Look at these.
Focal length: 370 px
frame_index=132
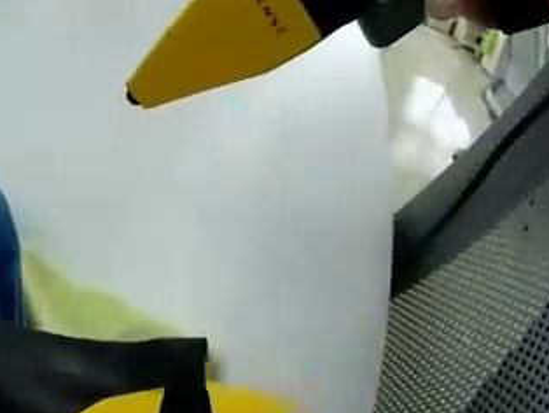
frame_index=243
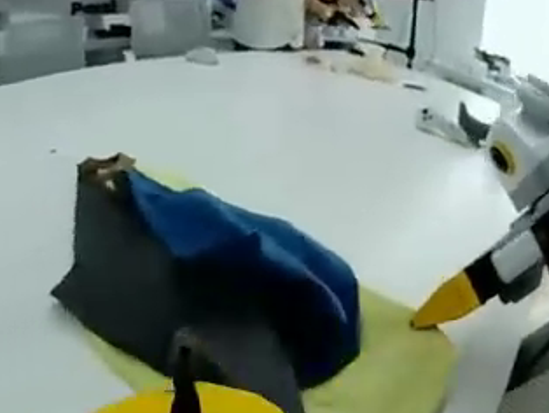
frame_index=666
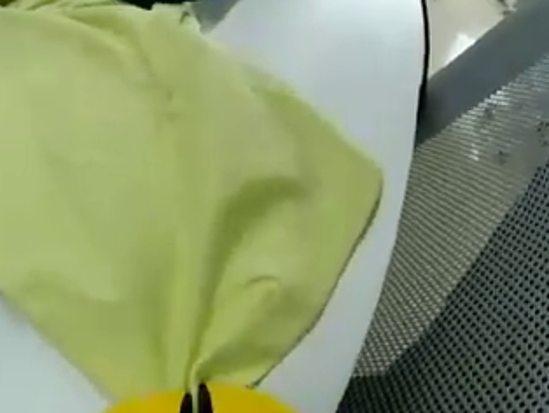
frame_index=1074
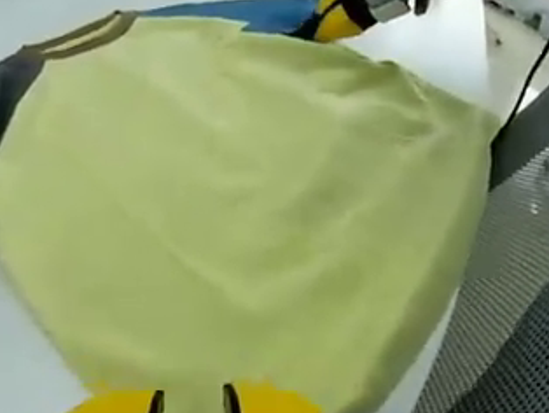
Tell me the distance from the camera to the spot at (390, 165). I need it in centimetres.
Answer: 24.1 cm.
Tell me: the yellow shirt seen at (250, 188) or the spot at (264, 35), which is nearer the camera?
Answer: The yellow shirt seen at (250, 188).
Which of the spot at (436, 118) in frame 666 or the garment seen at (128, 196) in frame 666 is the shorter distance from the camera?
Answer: The garment seen at (128, 196) in frame 666.
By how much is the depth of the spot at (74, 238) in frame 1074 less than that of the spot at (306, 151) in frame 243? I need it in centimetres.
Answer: 39.4 cm.
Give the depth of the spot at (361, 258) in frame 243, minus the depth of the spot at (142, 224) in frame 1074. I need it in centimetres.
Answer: 16.8 cm.
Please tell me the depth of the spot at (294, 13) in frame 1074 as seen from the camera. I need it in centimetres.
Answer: 38.0 cm.
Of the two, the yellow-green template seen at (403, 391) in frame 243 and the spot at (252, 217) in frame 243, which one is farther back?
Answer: The spot at (252, 217) in frame 243.
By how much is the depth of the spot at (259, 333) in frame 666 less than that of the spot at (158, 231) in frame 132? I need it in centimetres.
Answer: 4.5 cm.
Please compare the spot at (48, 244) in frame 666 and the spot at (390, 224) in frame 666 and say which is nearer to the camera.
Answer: The spot at (48, 244) in frame 666.
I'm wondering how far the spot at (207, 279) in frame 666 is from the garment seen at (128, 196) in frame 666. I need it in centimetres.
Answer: 5.1 cm.
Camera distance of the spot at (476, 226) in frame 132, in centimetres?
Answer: 17.9 cm.
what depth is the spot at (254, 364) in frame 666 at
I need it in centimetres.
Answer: 12.6 cm.
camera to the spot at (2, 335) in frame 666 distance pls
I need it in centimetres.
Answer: 10.9 cm.
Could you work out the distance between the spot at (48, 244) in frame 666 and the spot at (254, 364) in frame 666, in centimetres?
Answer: 9.6 cm.
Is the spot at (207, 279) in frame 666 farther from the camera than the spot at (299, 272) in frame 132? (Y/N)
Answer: N.
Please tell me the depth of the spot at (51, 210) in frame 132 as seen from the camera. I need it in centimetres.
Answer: 17.1 cm.
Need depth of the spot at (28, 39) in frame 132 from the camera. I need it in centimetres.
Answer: 36.2 cm.
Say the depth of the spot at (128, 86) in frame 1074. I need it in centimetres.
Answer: 26.9 cm.
